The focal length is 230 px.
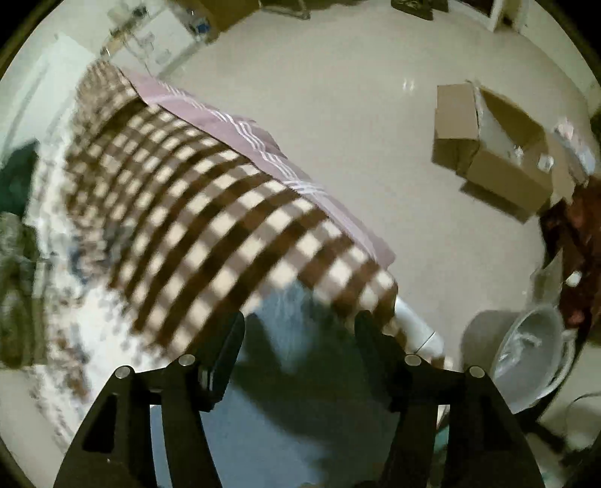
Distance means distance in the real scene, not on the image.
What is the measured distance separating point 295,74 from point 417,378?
2.900 ft

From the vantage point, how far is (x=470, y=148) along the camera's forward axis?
44.4cm

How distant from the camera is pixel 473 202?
44.8cm

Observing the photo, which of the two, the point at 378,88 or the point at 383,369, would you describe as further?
the point at 378,88

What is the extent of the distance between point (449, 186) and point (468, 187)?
0.184ft

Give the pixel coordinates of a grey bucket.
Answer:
[526,357]

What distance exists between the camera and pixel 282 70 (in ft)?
2.182

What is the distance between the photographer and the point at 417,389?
0.197 ft

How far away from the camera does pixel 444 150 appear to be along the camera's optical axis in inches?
19.08

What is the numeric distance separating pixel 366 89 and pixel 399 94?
0.343 feet

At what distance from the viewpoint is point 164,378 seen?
0.064 m

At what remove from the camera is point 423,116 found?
512mm

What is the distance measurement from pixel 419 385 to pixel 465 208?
554 millimetres

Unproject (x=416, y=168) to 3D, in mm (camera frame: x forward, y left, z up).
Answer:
(503, -291, 209)

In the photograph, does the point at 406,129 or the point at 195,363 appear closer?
the point at 195,363

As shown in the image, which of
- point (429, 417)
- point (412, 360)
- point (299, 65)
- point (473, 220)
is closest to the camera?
point (429, 417)

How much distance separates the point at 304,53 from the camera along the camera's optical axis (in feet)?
2.161

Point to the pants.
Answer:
(301, 379)

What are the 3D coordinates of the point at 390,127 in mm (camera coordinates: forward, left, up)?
(535, -247, 338)
